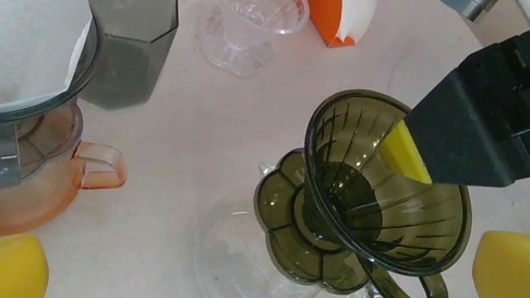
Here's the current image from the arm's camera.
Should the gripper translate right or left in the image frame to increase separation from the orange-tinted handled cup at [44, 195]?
right
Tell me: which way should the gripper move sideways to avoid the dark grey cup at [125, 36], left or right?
right
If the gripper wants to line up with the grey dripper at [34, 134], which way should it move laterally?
left
